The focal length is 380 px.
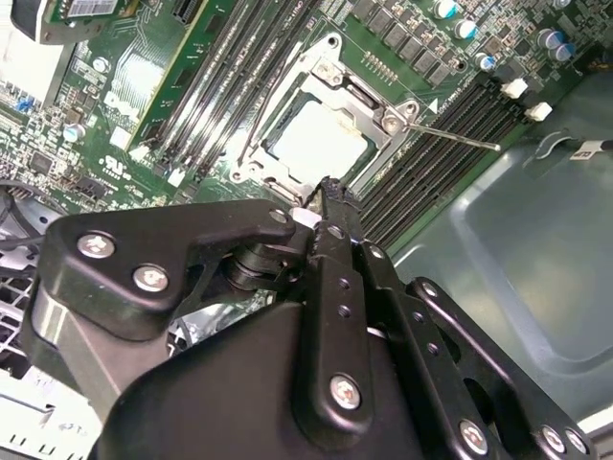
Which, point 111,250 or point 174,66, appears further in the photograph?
point 174,66

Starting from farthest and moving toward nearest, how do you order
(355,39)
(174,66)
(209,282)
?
(355,39)
(174,66)
(209,282)

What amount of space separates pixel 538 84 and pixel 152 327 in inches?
8.91

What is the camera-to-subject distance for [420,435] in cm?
6.9

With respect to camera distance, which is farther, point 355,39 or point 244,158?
point 244,158

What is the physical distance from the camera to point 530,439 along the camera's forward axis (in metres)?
0.08

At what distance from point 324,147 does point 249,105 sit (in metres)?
0.05

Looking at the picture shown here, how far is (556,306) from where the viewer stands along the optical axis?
15.2cm

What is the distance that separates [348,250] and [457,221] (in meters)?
0.14

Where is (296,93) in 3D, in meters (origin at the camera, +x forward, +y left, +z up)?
(0.204, 0.004, 0.072)

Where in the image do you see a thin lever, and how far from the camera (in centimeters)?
[450,134], 21.7 centimeters

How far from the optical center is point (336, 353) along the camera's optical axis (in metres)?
0.07

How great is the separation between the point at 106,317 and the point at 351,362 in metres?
0.04

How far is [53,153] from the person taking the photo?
0.23 meters

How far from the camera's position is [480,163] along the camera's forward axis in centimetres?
22.7

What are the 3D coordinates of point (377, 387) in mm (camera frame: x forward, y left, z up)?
(76, -15, -32)

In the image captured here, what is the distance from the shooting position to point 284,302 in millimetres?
87

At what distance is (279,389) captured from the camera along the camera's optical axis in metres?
0.07
